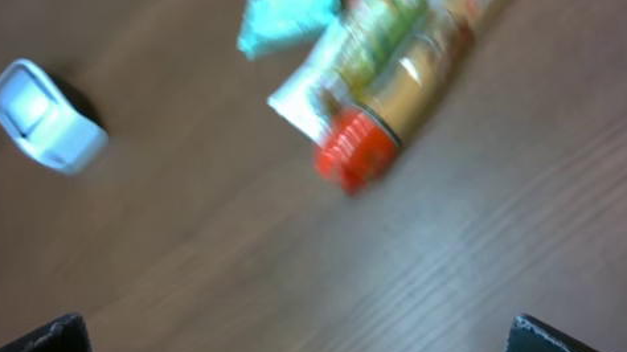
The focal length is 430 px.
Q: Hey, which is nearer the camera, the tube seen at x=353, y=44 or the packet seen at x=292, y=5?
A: Looks like the tube.
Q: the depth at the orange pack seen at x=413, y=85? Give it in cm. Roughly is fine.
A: Approximately 37 centimetres.
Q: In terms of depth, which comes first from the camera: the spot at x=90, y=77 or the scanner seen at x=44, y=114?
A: The scanner seen at x=44, y=114, it seems.
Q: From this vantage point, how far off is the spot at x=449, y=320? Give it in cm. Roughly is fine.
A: 35 centimetres, roughly.
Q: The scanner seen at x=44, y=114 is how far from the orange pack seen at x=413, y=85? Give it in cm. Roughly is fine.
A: The distance is about 47 centimetres.
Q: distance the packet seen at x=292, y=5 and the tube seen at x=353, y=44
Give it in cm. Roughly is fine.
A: I get 15 centimetres.
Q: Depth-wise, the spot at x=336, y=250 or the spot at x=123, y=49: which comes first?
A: That's the spot at x=336, y=250.
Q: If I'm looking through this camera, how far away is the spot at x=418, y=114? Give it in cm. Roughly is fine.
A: I'd estimate 39 centimetres.
